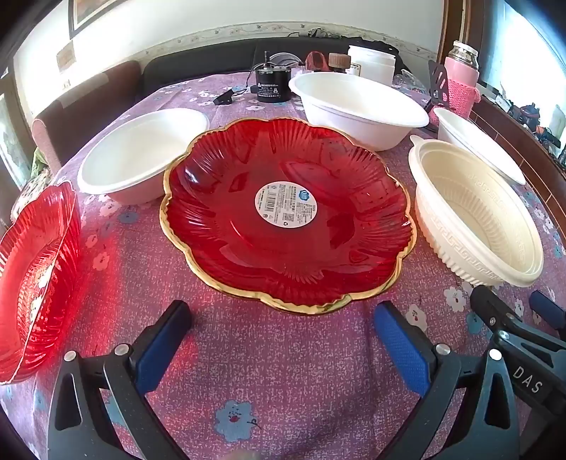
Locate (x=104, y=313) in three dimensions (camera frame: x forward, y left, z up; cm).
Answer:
(10.3, 12.0, -5.1)

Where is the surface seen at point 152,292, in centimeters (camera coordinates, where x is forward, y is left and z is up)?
(11.5, 8.1, -3.3)

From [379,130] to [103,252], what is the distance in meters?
0.246

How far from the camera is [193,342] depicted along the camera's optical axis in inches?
3.89

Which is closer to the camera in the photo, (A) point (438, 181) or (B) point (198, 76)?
(A) point (438, 181)

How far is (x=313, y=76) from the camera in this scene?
0.203 meters

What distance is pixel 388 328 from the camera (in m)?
0.088

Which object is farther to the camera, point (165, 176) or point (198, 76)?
point (198, 76)

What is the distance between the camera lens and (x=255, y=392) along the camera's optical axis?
3.36 inches

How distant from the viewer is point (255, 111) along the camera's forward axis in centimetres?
26.7

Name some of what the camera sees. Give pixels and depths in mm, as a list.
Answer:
- red plate (288,216): 141 mm
- purple flowered tablecloth (269,372): 92 mm

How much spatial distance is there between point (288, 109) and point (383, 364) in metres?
0.311

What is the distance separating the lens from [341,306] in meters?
0.088

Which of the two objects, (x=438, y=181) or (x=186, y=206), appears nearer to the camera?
(x=186, y=206)

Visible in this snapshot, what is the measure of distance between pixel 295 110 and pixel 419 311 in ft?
0.918

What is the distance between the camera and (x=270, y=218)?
13.7cm

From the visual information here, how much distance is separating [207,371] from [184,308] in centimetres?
3.4

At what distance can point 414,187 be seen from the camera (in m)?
0.173
